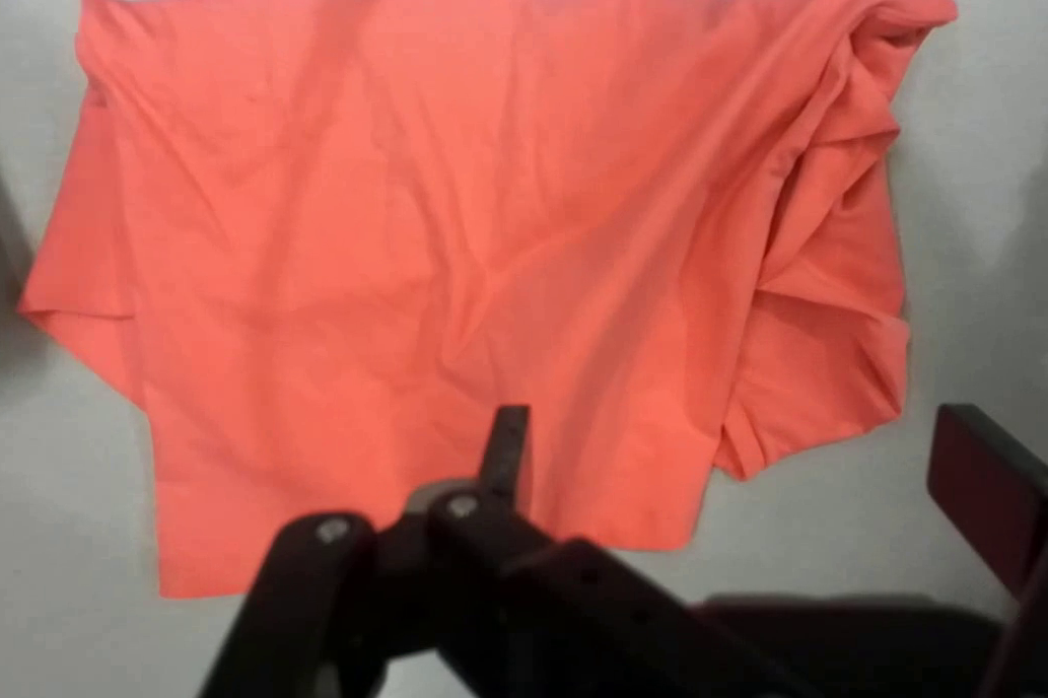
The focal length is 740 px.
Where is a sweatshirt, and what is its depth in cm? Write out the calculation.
Position in the image: (420, 253)
Edge pixels: (22, 296), (902, 283)
Size in pixels = √((902 − 22)² + (296 − 283)²) = 880 px
Real size ≈ 41.9 cm
Distance from the camera = focal length × real size / size in pixels = 740 × 41.9 / 880 = 35.2 cm
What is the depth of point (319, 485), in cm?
37.7
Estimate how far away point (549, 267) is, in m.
0.35
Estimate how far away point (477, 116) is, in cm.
34.3
